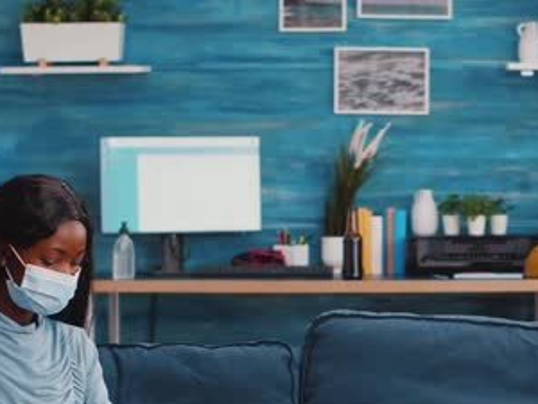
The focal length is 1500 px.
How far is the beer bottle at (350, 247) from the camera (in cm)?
562.9
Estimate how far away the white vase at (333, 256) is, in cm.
585.5
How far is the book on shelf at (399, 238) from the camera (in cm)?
584.8
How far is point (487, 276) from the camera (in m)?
5.551
